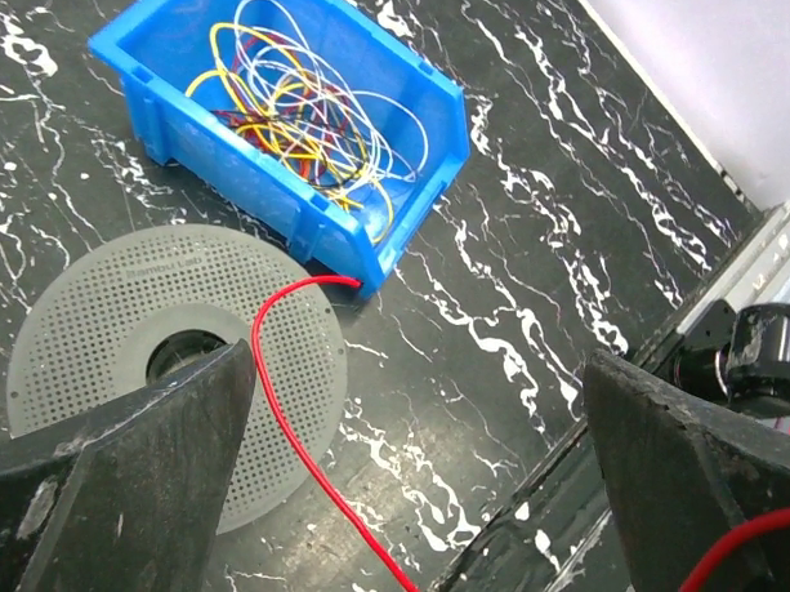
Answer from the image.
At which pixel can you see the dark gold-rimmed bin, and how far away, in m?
no dark gold-rimmed bin visible
Estimate the left/right move needed to align the gripper with the grey perforated spool at (79, 321).
0.207 m left
Figure out whether the bin at (402, 207) lies left or right of the hand.
left
